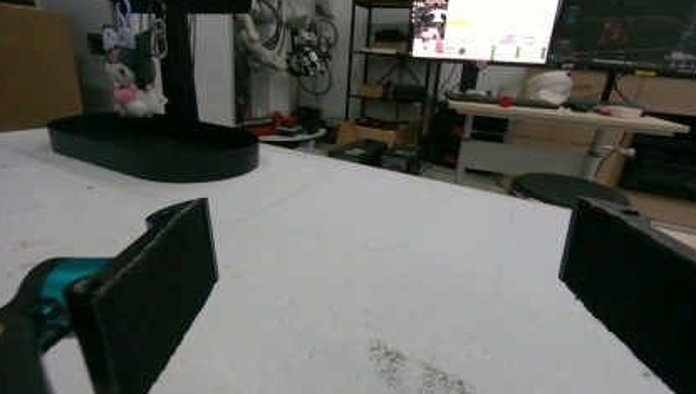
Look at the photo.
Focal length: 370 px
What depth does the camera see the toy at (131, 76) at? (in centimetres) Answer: About 49.4 cm.
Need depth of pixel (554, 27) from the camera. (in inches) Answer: About 58.9 in.
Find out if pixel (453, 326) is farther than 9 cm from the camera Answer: Yes.
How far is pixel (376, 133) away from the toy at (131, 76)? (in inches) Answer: About 86.9 in.
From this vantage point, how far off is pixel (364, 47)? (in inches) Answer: About 126.4 in.
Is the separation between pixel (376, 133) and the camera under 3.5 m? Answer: Yes.
